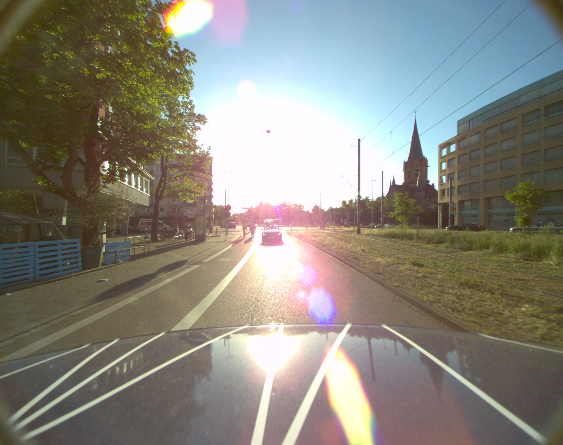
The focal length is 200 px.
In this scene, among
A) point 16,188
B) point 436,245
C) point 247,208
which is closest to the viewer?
point 436,245

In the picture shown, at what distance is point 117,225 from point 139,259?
2531mm

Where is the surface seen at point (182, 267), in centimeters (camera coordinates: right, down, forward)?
(-406, 173, 798)

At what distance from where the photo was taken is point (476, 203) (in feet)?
149

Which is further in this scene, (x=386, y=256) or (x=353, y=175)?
(x=353, y=175)

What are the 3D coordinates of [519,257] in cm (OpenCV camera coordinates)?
(904, 126, 755)

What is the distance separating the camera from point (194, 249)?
41.7ft

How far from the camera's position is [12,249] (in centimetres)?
487

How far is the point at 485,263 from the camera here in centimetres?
738

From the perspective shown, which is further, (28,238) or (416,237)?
(28,238)

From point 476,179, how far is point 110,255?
6017cm

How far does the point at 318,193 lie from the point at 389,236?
22.7 m

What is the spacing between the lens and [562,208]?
31437mm

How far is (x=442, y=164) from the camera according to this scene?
51808mm

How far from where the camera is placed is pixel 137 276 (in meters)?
6.51

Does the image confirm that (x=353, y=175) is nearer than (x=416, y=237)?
No

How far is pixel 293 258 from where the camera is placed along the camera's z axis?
921cm

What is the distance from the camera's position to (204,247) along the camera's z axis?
45.2ft

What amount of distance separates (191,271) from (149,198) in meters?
26.2

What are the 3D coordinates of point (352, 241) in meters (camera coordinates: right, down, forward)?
(5.51, 1.30, 15.49)

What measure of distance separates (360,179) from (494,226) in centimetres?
3744

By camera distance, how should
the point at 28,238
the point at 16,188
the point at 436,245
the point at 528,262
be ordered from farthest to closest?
the point at 28,238 → the point at 16,188 → the point at 436,245 → the point at 528,262

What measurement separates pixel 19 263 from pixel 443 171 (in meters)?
68.0
